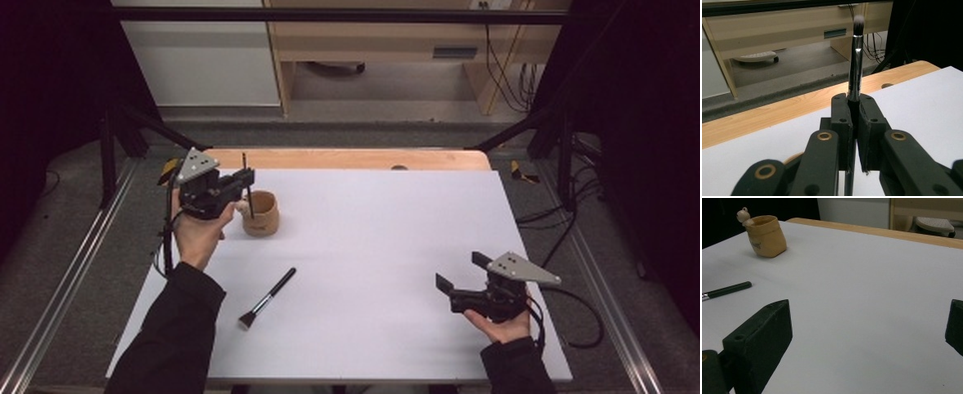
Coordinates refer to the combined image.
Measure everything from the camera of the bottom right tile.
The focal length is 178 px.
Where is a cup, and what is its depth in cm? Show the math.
Position in the image: (767, 236)
Endpoints: (748, 237), (778, 222)
Apparent size = sqrt((778 - 748)**2 + (237 - 222)**2) = 34 px
True size ~ 7.6 cm
Depth = focal length * true size / apparent size = 178 * 7.6 / 34 = 39.8 cm
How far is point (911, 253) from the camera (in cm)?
37.8
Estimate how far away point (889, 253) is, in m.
0.387
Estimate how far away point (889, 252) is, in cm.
39.2
